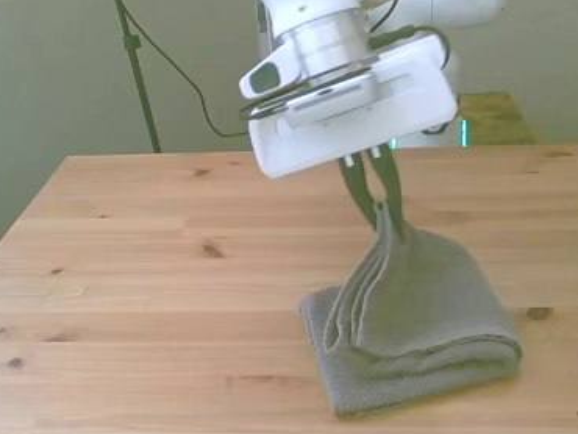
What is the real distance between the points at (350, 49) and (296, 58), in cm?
5.0
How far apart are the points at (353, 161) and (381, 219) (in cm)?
6.5
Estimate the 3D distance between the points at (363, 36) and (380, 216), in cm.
17.3
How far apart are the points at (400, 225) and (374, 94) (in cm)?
13.0
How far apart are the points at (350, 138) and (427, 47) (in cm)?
10.8
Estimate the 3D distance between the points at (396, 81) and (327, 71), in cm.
6.6
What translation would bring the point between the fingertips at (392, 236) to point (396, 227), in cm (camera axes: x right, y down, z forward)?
0.2, -1.0, -1.4
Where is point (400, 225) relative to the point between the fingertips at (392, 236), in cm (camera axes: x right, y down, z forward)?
0.6, -1.2, -1.5
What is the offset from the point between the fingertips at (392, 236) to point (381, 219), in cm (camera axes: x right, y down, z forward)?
-1.1, -1.8, -0.6
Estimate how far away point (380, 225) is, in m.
0.60
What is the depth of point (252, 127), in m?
0.59
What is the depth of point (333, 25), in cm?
54.1
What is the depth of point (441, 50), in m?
0.57
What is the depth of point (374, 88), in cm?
57.1
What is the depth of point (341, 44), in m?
0.54
